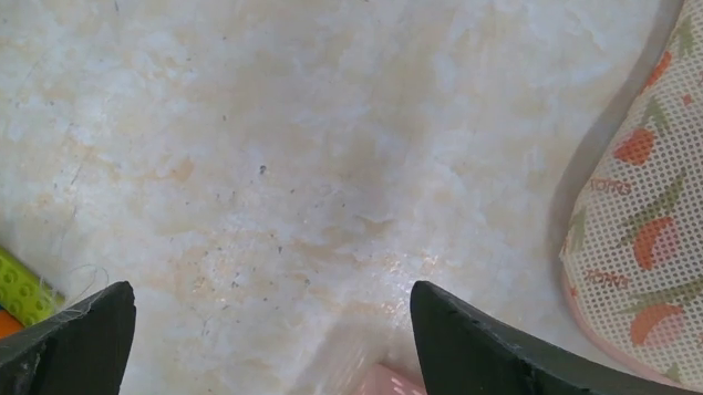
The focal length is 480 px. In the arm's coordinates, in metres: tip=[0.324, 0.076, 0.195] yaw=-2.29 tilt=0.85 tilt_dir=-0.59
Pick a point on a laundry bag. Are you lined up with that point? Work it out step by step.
Laundry bag: at (669, 210)
Where the gripper would land if lowered straight down: (314, 246)
Offset right in the image ≈ 0.197 m
Offset up in the image ≈ 0.027 m
Image right, in the arm's axes = (cos(yaw), sin(yaw)) = (cos(-2.29), sin(-2.29)) = (-0.659, -0.752)
Image up, in the arm's axes = (-sin(yaw), cos(yaw)) = (0.752, -0.659)
Move = offset right × image right + offset up × image up = 0.197 × (-0.659, -0.752) + 0.027 × (0.752, -0.659) = (-0.110, -0.166) m
Goal = tip + move = (0.324, 0.076) + (-0.110, -0.166) = (0.214, -0.090) m
Distance to move = √((-0.110)² + (-0.166)²) = 0.199 m
Lined up (within 0.02 m)? 0.199 ≥ 0.02, so no
